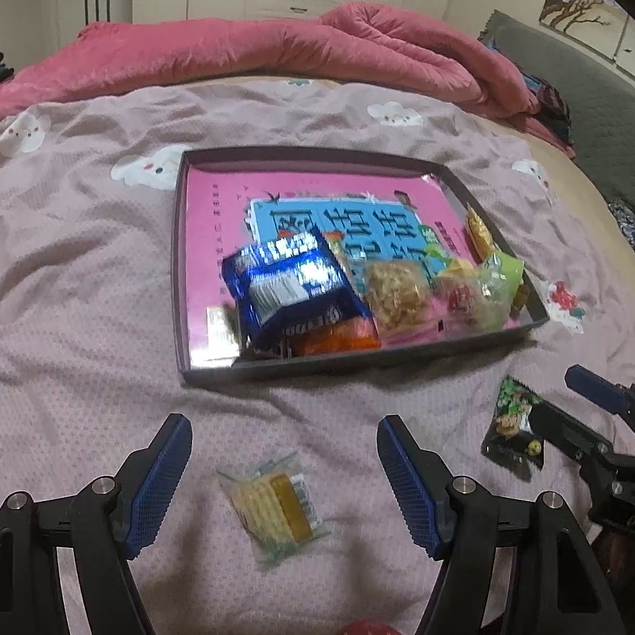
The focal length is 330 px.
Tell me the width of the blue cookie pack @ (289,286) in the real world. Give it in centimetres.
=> 6.5 cm
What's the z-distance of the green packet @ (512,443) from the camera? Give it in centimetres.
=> 17.7 cm
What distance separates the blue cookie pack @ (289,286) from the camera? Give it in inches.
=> 6.9 in
